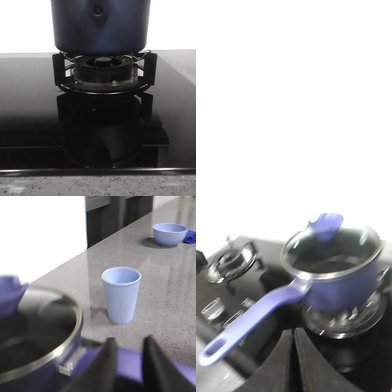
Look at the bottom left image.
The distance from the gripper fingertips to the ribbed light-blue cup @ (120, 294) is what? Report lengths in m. 0.364
